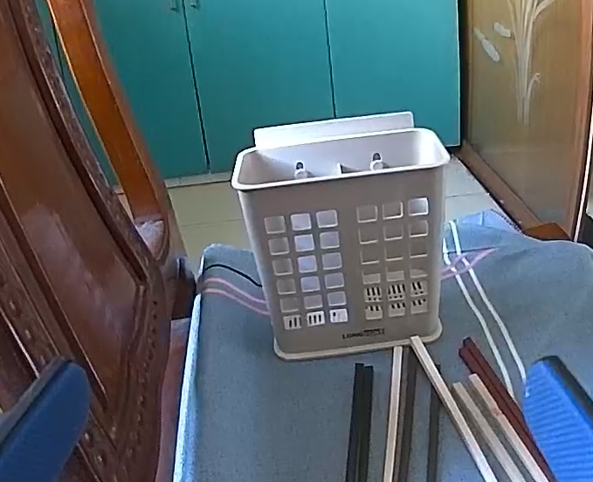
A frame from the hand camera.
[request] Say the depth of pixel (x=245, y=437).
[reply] I'd estimate 348mm.
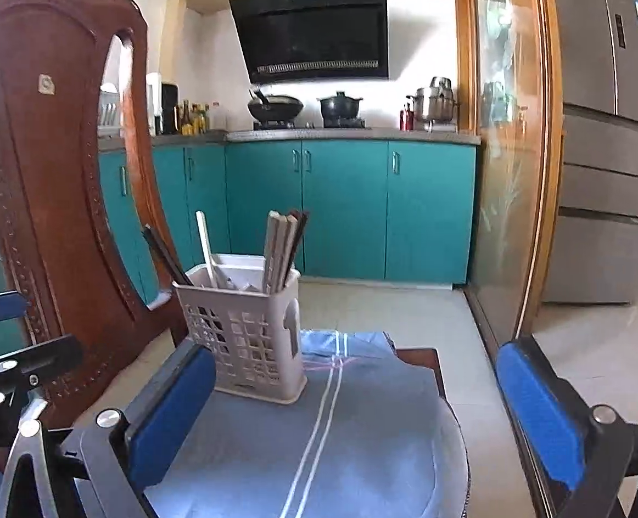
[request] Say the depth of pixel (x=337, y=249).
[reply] I'd estimate 1719mm.
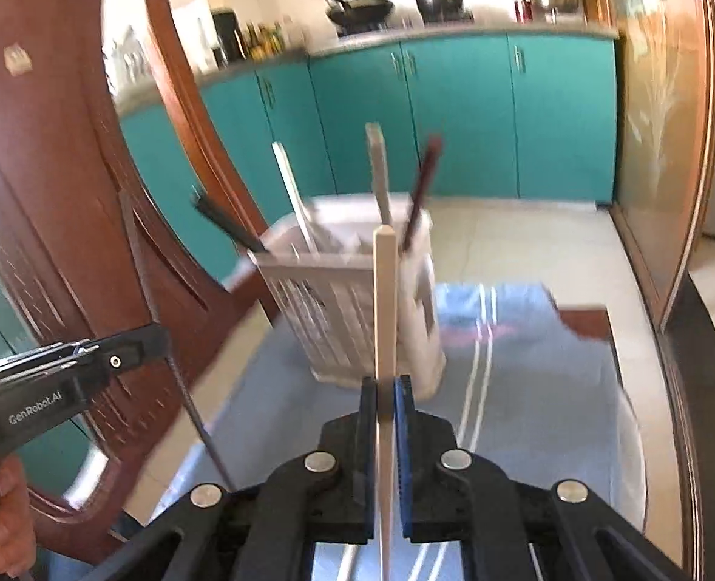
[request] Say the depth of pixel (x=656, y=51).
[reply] I'd estimate 632mm.
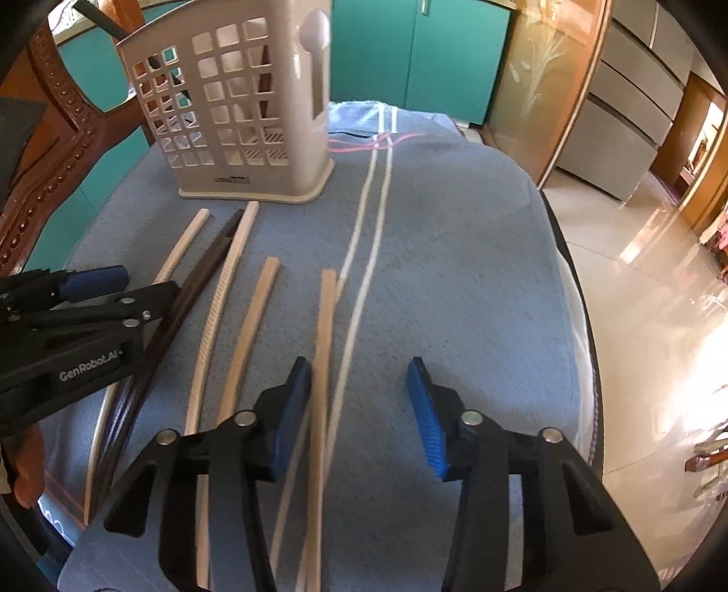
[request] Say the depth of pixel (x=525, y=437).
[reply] I'd estimate 69mm.
